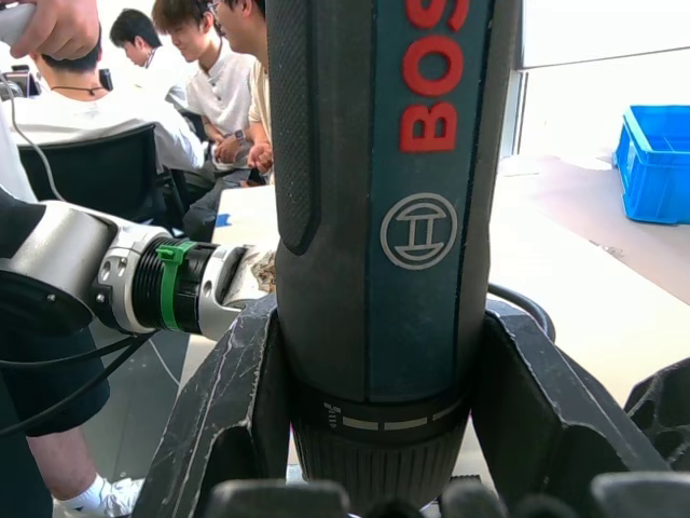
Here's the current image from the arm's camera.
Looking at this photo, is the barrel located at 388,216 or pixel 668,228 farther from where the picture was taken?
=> pixel 668,228
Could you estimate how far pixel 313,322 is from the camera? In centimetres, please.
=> roughly 6.7 centimeters
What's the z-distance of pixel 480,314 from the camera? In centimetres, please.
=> roughly 7.1 centimeters
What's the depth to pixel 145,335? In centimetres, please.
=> roughly 28.1 centimeters
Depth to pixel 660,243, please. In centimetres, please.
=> roughly 41.3 centimeters
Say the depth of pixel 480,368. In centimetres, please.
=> roughly 7.8 centimeters
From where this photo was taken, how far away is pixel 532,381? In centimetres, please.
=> roughly 6.1 centimeters
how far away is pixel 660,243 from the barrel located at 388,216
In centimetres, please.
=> roughly 46.8 centimeters
